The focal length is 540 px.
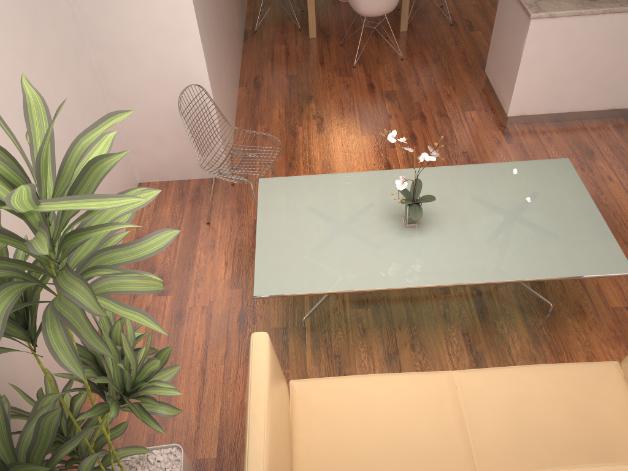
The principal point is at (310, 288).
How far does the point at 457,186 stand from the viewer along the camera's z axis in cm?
312

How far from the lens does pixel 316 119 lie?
4.68 m

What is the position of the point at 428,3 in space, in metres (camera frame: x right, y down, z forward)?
(1.33, -3.20, 6.08)

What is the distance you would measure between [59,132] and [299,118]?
225 cm

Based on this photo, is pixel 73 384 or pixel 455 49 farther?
pixel 455 49

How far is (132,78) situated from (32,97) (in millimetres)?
2493

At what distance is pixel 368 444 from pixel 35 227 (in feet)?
5.09

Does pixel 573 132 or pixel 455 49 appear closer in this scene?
pixel 573 132

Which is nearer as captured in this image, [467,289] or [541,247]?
[541,247]

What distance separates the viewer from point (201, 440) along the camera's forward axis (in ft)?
9.15

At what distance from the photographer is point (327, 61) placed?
534 cm

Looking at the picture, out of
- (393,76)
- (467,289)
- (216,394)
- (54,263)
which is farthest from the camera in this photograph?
(393,76)

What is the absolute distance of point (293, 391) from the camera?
2.49 metres

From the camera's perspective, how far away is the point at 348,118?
466 centimetres

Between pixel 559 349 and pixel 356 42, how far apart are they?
395 centimetres

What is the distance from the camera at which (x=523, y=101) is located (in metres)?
4.28

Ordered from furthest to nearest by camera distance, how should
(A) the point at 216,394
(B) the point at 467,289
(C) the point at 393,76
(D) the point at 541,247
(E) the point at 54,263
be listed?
(C) the point at 393,76 → (B) the point at 467,289 → (A) the point at 216,394 → (D) the point at 541,247 → (E) the point at 54,263

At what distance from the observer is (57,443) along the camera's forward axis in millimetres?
2160

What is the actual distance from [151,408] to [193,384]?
49.1 inches

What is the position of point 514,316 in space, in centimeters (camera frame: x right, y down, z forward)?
(120, 17, 319)

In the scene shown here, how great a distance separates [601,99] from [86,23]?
381 centimetres

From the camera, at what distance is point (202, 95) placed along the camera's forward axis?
3.50m

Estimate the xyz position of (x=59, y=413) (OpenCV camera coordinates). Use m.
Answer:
(-0.66, 0.33, 1.42)
